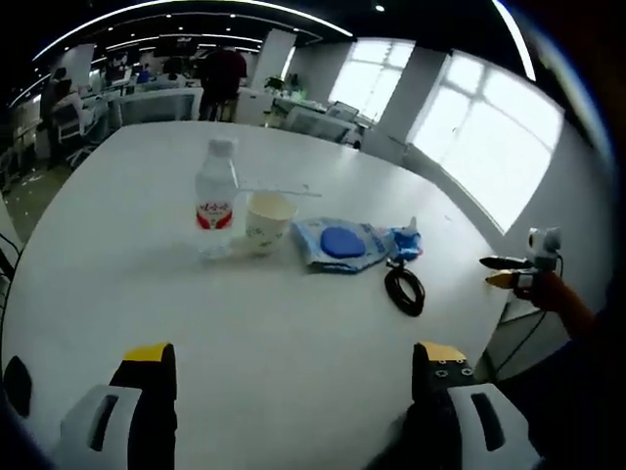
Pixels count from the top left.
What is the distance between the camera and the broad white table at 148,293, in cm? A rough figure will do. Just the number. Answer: 23
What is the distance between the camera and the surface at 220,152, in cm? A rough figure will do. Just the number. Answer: 20
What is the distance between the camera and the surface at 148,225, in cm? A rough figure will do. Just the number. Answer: 29
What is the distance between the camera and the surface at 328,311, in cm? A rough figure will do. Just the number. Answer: 30
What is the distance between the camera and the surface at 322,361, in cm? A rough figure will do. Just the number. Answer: 24
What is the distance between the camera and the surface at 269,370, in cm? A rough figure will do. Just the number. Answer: 22
